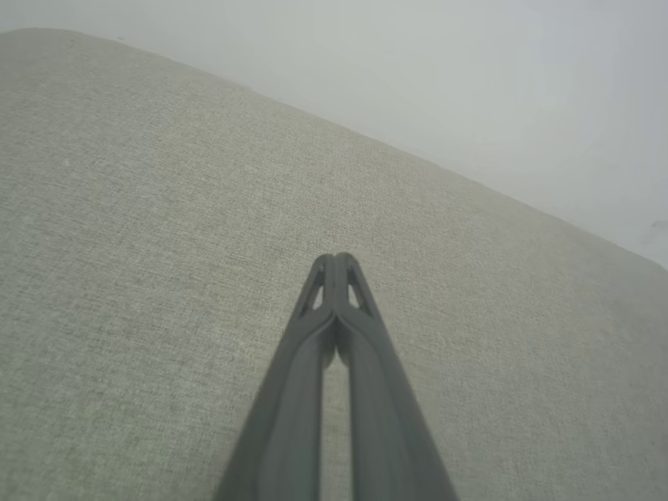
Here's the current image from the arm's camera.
Input: Compute the depth of the spot at (408, 58) in camera coordinates. Measure in cm.
Output: 53.3
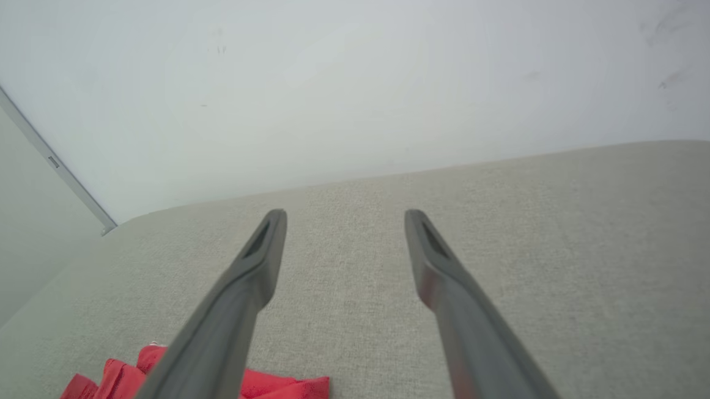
Input: Compute the depth of the spot at (286, 367) in camera coordinates. Measure in cm.
Output: 24.7
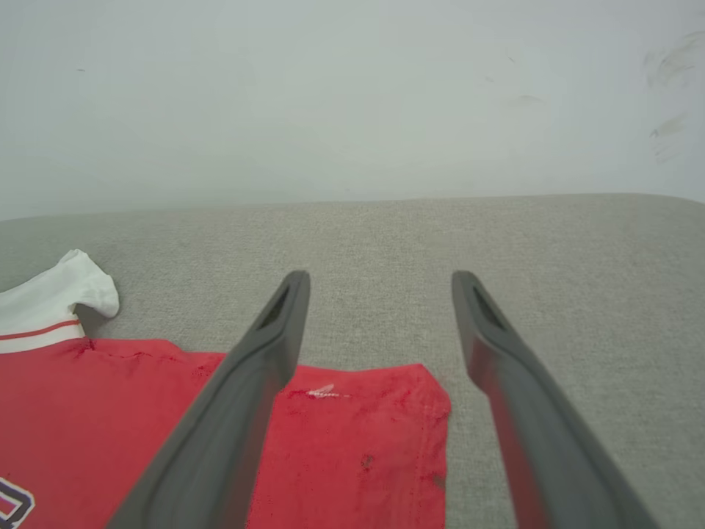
Input: Compute the depth of the spot at (519, 92) in camera coordinates. Measure in cm.
Output: 47.1
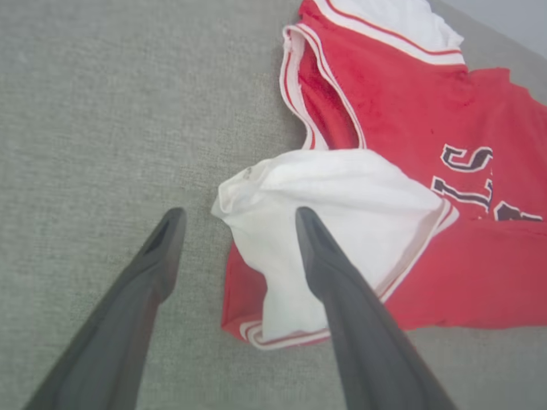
Input: Compute the depth of the spot at (225, 52) in camera coordinates. Measure in cm.
Output: 19.4
